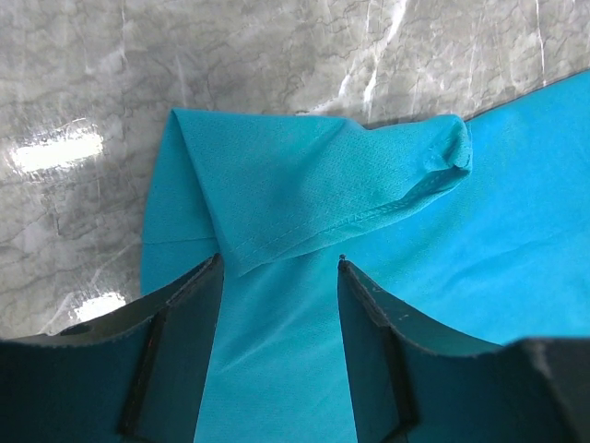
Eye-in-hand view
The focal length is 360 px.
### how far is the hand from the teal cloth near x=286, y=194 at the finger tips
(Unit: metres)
0.043

